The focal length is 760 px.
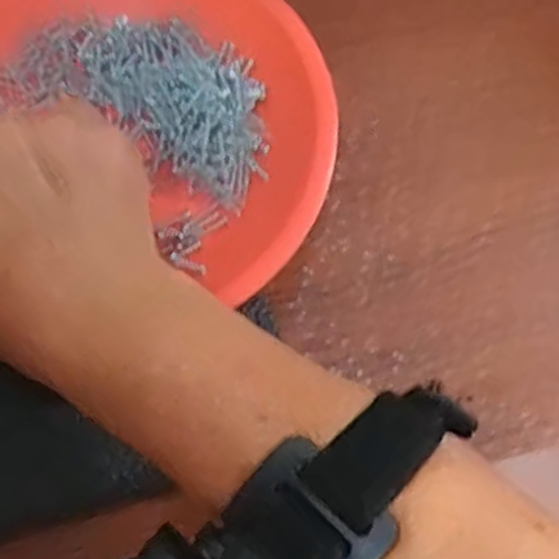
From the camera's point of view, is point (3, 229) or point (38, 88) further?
point (38, 88)

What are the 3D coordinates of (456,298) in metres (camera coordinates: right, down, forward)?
(0.077, 0.008, 0.337)

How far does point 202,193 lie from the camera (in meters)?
0.33

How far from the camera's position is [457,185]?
35.3cm

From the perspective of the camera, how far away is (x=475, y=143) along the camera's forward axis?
0.36 meters

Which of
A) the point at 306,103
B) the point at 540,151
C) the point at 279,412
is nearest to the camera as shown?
the point at 279,412

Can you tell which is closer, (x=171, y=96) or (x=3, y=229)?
(x=3, y=229)

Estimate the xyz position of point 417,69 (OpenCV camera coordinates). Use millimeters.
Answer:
(68, -104, 379)

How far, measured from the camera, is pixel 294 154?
324 mm

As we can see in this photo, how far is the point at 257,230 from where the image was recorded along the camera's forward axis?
0.31m

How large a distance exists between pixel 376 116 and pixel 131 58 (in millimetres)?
117

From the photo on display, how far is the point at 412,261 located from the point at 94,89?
0.16 meters

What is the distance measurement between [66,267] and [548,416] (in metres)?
0.21

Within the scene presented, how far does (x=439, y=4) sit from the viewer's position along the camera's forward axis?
0.40 m

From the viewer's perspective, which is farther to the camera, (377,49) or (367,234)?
(377,49)

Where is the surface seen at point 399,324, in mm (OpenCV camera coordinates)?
(52, 20, 330)

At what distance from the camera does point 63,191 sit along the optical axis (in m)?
0.23

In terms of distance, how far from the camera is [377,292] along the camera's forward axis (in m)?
0.33

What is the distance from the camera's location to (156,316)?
21.3 centimetres

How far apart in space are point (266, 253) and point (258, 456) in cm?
11.7

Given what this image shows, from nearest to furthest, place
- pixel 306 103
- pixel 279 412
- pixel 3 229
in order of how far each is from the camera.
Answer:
pixel 279 412 → pixel 3 229 → pixel 306 103

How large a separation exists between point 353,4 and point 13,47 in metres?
0.17

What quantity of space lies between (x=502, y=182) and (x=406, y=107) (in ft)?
0.19
